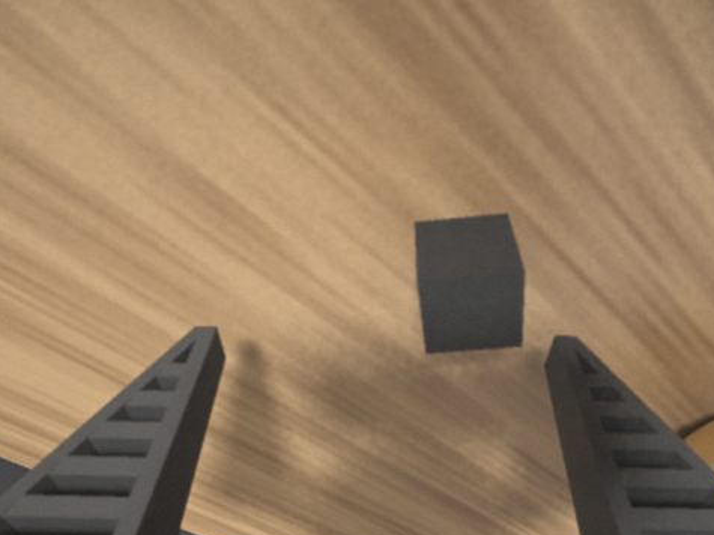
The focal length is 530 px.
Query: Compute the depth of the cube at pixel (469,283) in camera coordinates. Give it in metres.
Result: about 0.099 metres
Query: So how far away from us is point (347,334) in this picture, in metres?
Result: about 0.139 metres
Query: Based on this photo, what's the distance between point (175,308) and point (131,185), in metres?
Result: about 0.036 metres
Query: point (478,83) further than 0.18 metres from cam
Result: no
